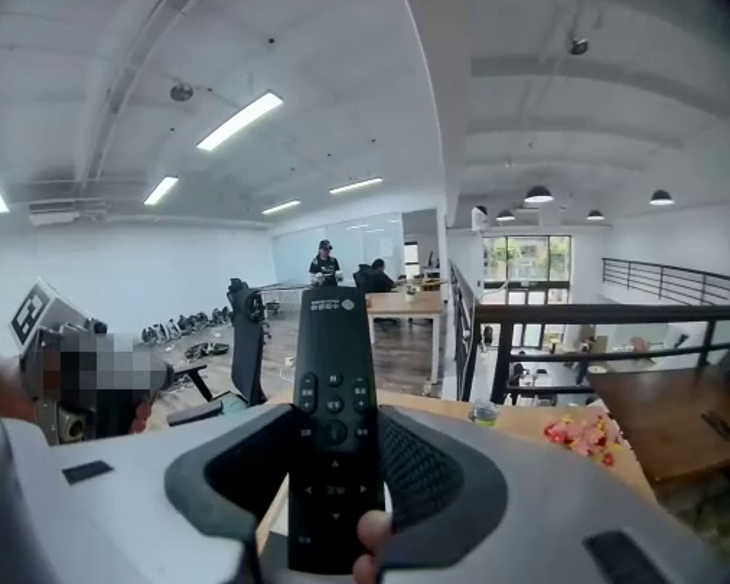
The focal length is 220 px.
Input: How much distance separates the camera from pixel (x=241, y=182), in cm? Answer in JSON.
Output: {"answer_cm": 444}
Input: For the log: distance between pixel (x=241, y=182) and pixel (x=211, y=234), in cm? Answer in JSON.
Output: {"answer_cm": 162}
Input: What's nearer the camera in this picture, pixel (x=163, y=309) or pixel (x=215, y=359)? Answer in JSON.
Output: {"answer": "pixel (x=215, y=359)"}
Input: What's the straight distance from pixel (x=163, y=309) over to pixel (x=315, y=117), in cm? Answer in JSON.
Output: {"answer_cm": 496}
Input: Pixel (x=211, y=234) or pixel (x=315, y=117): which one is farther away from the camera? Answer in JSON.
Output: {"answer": "pixel (x=211, y=234)"}
